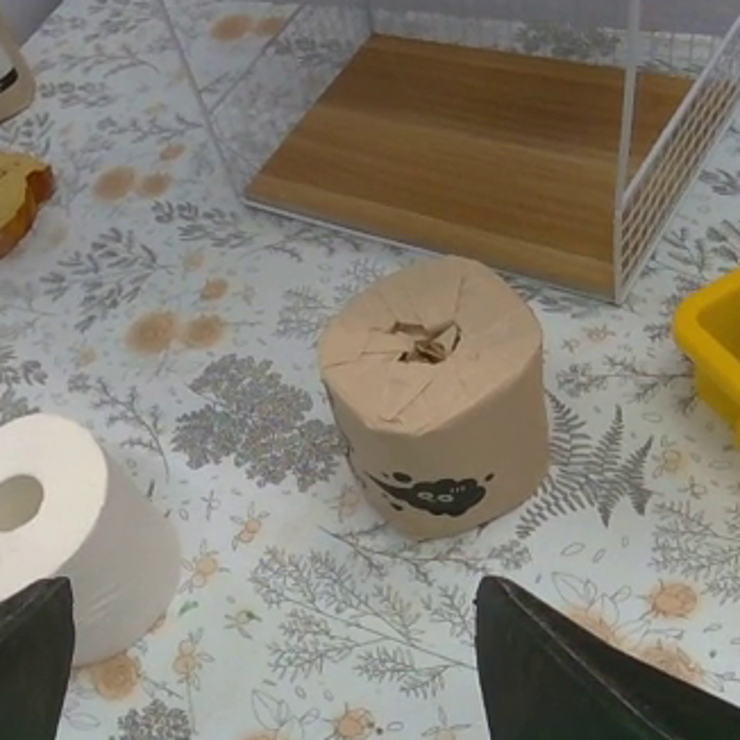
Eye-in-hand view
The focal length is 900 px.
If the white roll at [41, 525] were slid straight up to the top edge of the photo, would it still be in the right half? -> No.
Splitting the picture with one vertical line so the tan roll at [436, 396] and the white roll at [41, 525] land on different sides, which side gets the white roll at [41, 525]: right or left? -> Left.
